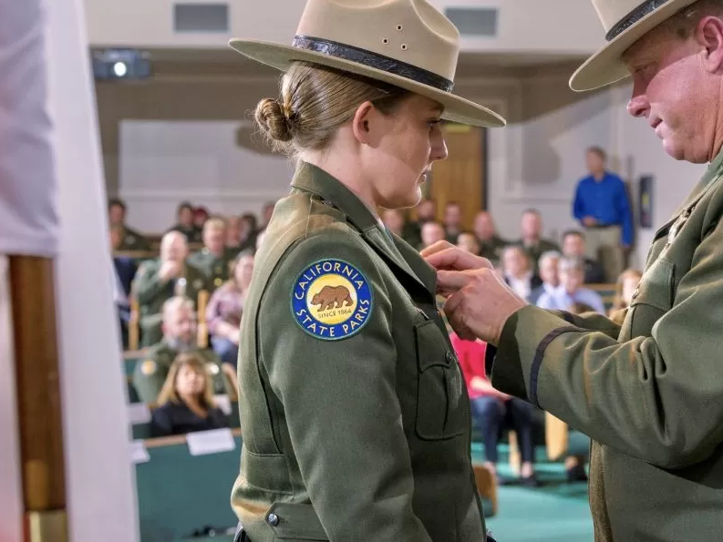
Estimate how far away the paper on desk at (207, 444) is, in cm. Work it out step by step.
Edge pixels: (187, 445), (233, 438)
Physical size: about 17.3 cm
Apparent size = sqrt((233 - 187)^2 + (445 - 438)^2) = 47 px
Focal length: about 970 px
Depth = focal length * physical size / apparent size = 970 * 17.3 / 47 = 357.0 cm
